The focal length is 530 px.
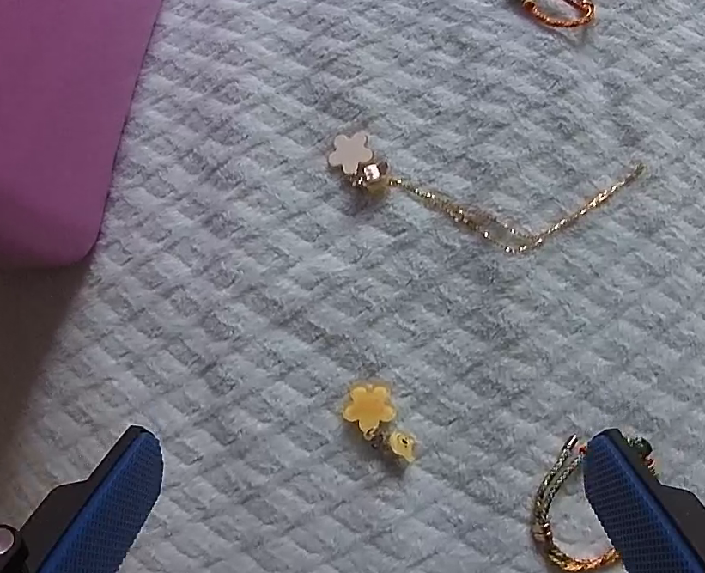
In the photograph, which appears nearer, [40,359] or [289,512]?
[289,512]

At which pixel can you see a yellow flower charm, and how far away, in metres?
[378,420], 0.204 metres

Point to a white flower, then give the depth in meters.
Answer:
(349, 152), 0.228 meters

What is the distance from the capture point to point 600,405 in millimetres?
200

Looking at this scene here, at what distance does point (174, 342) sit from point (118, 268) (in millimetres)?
47

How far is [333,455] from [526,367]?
86 millimetres

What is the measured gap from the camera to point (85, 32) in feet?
0.615

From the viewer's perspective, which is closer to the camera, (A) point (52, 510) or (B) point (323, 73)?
(A) point (52, 510)

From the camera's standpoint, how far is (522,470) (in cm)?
19.7

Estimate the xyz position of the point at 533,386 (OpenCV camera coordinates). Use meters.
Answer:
(0.073, 0.040, 0.201)

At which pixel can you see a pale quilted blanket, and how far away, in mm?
(287,569), 201 mm

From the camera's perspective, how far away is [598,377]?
20.2 centimetres

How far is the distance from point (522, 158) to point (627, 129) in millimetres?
59

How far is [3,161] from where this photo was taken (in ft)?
0.498

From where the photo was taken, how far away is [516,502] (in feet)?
0.641

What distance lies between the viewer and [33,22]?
0.148 metres

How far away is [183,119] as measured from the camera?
245 mm

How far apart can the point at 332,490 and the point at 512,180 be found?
0.151 metres

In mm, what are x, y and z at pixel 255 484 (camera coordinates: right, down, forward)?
(-41, 83, 208)

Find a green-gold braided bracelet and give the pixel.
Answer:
[562, 518]

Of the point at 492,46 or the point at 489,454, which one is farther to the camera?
the point at 492,46
